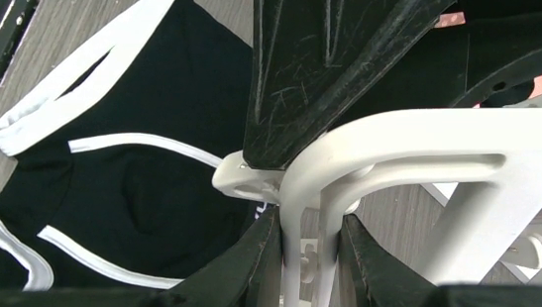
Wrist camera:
<question>The spot at pixel (27, 145): more than 16 cm from the lens or not? Reply YES or NO.</question>
<answer>YES</answer>
<question>How far does the camera sit from the spot at pixel (368, 40)? Answer in a sentence.</question>
<answer>Looking through the camera, the spot at pixel (368, 40) is about 11.4 cm away.</answer>
<question>the spot at pixel (496, 99) or the spot at pixel (420, 10) nearer to camera
Answer in a sentence.</question>
<answer>From the camera's viewpoint, the closer of the spot at pixel (496, 99) and the spot at pixel (420, 10) is the spot at pixel (420, 10).</answer>
<question>Along the viewing direction, how far away is the spot at pixel (206, 297)? Answer in a sentence.</question>
<answer>The spot at pixel (206, 297) appears at a camera distance of 7.6 cm.</answer>
<question>Find the real distance, not the image one, between the spot at pixel (128, 273) and the spot at pixel (496, 99). Answer in a sentence.</question>
<answer>The 3D distance between the spot at pixel (128, 273) and the spot at pixel (496, 99) comes to 28.0 cm.</answer>
<question>Find the distance between the spot at pixel (27, 145) and the spot at pixel (206, 297). Answer in a sentence.</question>
<answer>Measured point to point, the spot at pixel (27, 145) and the spot at pixel (206, 297) are 27.8 cm apart.</answer>
